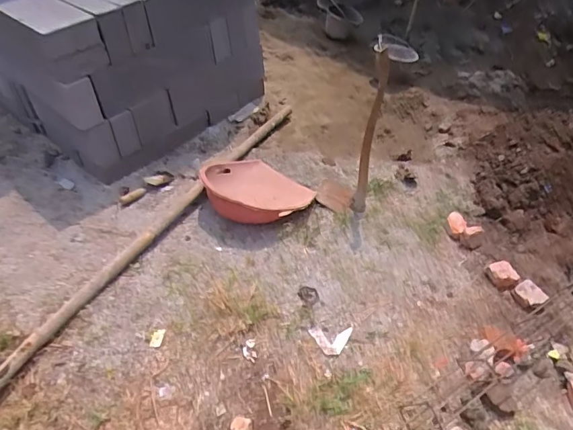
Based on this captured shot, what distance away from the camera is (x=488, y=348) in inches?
52.90

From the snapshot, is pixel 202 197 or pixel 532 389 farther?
pixel 202 197

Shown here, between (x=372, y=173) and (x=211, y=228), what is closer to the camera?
(x=211, y=228)

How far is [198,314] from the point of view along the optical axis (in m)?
1.40

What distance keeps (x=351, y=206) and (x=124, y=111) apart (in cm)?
92.1

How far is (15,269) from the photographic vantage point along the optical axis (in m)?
1.44

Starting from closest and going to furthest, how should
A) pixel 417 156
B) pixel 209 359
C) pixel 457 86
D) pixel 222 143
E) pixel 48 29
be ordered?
pixel 48 29
pixel 209 359
pixel 222 143
pixel 417 156
pixel 457 86

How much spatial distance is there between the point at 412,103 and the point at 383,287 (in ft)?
4.03

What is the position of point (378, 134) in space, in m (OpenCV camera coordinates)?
(0.453, -0.394, 2.207)

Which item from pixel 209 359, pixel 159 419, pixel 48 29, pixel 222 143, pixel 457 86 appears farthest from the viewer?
pixel 457 86

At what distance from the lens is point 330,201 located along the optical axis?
1749 mm

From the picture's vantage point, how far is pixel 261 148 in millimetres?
1963

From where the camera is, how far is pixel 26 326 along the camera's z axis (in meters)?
1.29

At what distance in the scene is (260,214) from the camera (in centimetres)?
159.5

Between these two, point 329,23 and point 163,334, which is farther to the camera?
point 329,23

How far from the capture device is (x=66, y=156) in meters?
1.68

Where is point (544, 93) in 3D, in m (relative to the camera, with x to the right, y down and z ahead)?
(1.430, -0.677, 2.498)

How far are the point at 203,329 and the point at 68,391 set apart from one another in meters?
0.39

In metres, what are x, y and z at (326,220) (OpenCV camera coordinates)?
(0.151, 0.019, 1.699)

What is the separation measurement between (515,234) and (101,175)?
5.281 ft

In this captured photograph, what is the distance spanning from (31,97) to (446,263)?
1.56 meters

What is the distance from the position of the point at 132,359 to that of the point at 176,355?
0.409ft

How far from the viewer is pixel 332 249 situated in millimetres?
1624
